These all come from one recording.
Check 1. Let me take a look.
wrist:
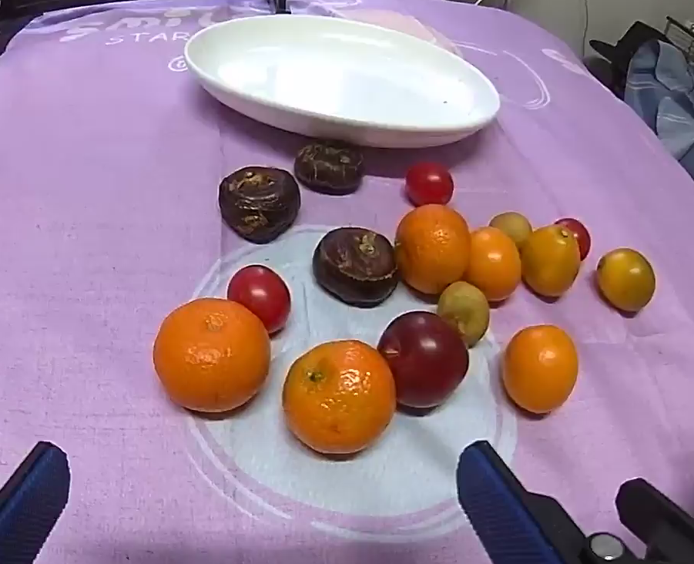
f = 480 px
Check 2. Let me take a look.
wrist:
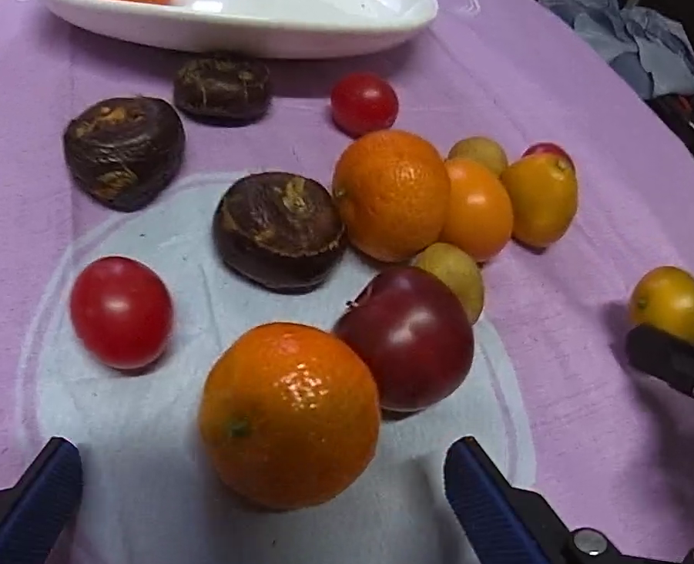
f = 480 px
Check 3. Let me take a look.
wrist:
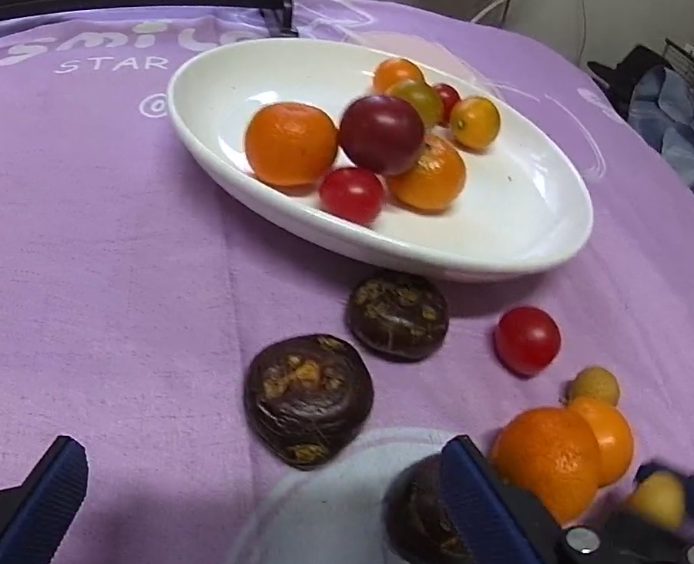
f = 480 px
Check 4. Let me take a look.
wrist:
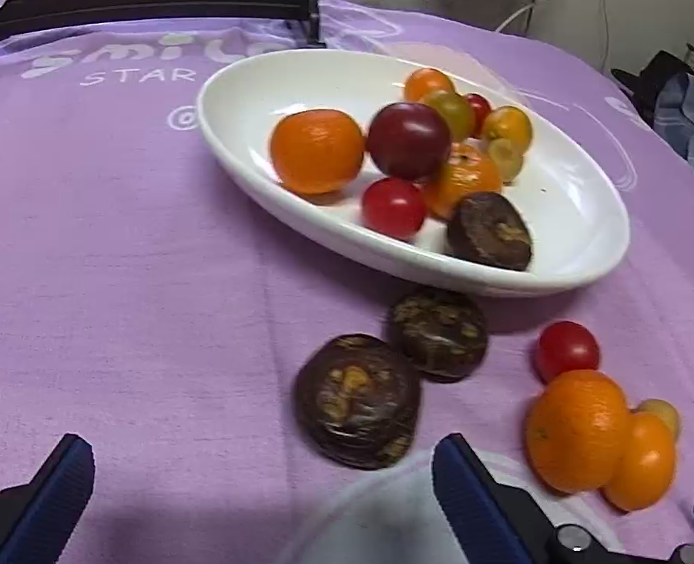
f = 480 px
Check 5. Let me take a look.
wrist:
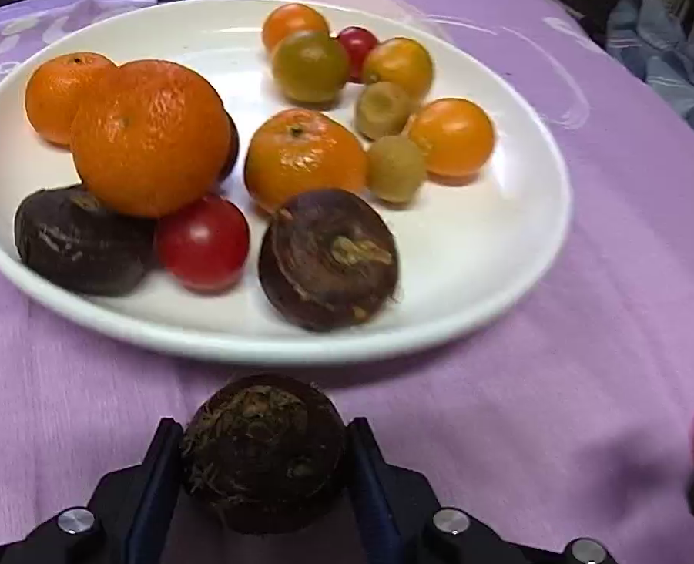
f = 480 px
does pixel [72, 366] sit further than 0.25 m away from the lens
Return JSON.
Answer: {"estimate": false}
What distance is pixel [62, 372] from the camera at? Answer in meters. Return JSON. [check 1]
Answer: {"estimate_m": 0.177}
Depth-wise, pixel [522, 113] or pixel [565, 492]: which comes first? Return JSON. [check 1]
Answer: {"estimate": "pixel [565, 492]"}
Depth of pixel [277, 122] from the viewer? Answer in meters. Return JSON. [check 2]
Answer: {"estimate_m": 0.200}
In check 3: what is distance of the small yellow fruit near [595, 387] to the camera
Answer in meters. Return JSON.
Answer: {"estimate_m": 0.188}
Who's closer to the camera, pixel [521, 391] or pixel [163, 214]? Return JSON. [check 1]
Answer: {"estimate": "pixel [521, 391]"}
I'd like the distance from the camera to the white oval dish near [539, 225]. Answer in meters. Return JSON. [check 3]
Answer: {"estimate_m": 0.269}
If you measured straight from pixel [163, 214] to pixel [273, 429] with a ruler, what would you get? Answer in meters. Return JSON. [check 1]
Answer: {"estimate_m": 0.141}
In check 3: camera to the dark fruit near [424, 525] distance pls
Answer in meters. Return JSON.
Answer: {"estimate_m": 0.131}
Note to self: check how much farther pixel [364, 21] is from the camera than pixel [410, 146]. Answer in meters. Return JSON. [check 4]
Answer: {"estimate_m": 0.282}
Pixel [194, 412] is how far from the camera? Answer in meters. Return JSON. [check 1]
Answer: {"estimate_m": 0.179}
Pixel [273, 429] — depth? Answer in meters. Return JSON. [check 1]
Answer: {"estimate_m": 0.181}
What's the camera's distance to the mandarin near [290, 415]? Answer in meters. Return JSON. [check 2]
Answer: {"estimate_m": 0.091}
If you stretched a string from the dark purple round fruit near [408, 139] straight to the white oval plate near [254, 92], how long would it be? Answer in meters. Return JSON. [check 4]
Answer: {"estimate_m": 0.133}
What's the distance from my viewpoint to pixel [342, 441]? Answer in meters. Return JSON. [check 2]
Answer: {"estimate_m": 0.094}
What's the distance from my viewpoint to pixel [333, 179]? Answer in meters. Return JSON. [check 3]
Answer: {"estimate_m": 0.206}
